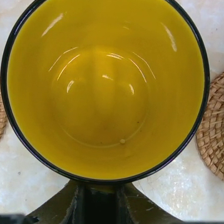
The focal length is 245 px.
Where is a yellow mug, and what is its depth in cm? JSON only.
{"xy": [106, 86], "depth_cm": 13.9}
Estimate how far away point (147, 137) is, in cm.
12.8
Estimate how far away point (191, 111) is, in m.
0.106
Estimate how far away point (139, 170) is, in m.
0.102
